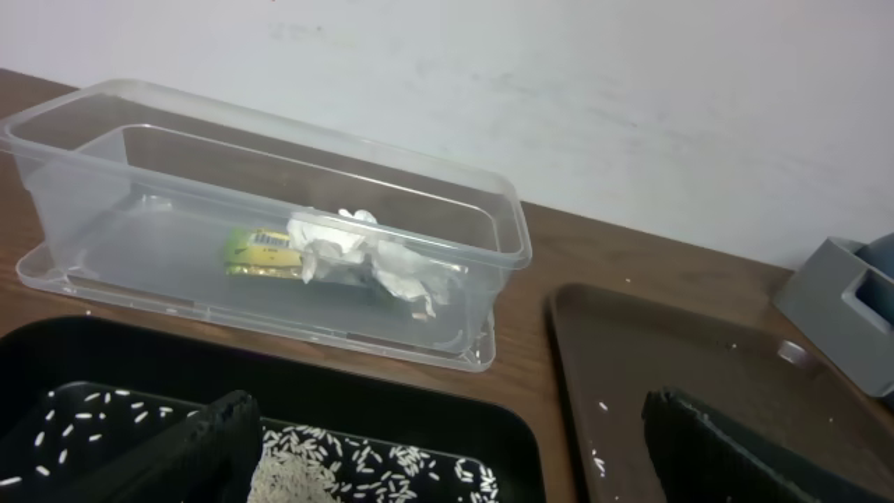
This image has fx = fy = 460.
1. How far do the arm's fingertips sit from the black tray at x=73, y=356?
Options: 0.533 m | 0.249 m
0.249 m
